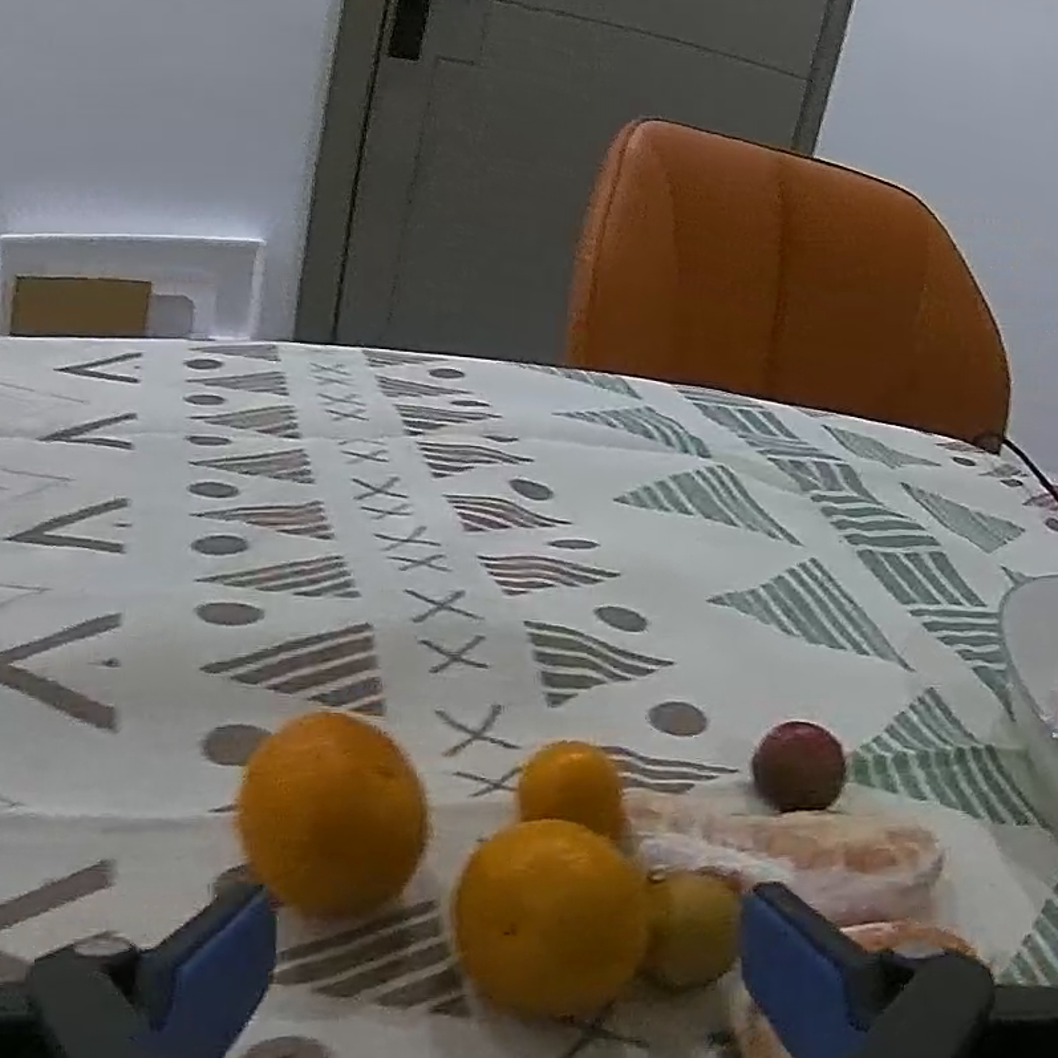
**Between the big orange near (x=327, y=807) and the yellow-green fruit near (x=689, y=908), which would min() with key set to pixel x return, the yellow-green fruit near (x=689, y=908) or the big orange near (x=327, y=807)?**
the big orange

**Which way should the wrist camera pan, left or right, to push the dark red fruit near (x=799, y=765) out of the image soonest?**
left

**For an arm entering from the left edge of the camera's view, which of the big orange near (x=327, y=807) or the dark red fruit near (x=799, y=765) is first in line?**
the big orange

